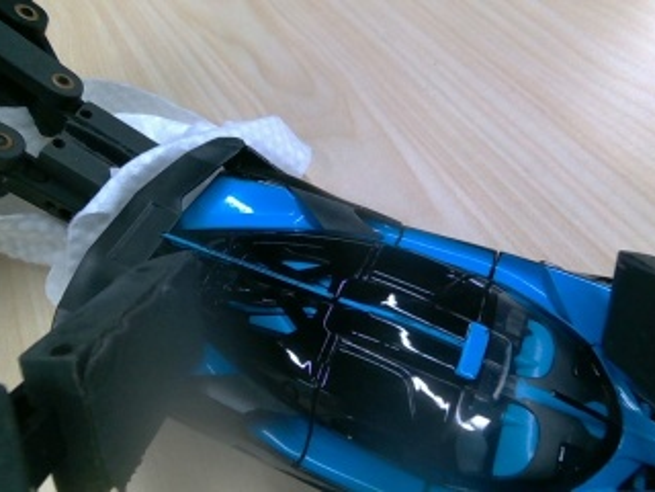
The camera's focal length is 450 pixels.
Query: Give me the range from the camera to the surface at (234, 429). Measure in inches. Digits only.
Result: 3.6
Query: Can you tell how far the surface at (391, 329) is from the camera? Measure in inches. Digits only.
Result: 3.4
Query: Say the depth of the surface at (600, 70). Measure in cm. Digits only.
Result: 17.5
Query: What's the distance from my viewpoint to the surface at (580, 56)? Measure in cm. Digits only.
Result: 18.1
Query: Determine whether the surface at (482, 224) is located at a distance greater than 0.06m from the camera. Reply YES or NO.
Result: YES
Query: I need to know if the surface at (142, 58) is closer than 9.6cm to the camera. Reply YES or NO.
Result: NO
